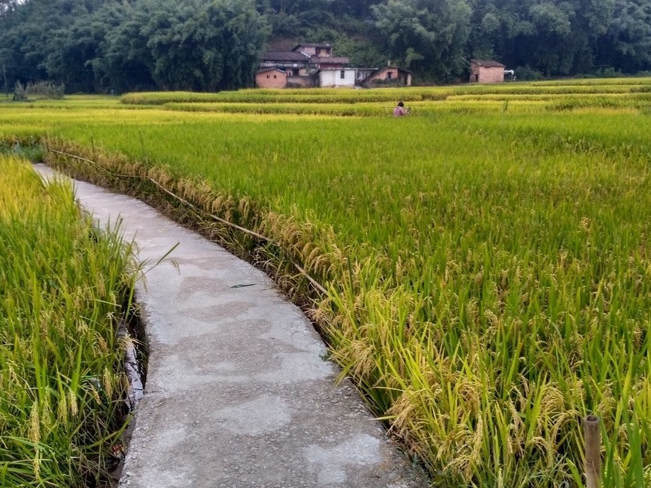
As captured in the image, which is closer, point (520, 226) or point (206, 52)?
point (520, 226)

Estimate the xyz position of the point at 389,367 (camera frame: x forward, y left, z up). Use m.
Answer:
(2.29, -0.24, -0.46)

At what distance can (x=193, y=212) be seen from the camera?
558 centimetres

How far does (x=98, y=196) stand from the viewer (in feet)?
24.0

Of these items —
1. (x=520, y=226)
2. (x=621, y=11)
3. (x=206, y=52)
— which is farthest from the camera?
(x=621, y=11)

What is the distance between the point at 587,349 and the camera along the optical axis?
2.05 m

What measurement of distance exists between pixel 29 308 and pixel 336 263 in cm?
148

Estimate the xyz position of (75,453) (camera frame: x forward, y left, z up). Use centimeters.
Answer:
(203, 84, -70)

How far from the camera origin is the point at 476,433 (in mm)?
1701

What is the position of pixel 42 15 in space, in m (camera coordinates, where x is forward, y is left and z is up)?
(50.00, 23.23, 18.77)

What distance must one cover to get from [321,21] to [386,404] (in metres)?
57.1

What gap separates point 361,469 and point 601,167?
192 inches

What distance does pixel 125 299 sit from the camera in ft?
12.1

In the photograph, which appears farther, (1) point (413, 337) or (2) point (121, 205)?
(2) point (121, 205)

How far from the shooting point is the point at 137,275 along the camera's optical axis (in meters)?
3.74

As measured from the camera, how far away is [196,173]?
571cm

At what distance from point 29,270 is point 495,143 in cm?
660

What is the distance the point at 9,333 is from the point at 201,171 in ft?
11.2

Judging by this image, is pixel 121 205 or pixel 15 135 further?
pixel 15 135

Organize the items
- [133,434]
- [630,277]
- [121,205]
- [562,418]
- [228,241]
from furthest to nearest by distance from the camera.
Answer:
[121,205] → [228,241] → [630,277] → [133,434] → [562,418]

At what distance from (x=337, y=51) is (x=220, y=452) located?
174 ft

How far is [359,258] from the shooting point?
10.6 feet

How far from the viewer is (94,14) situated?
44792mm
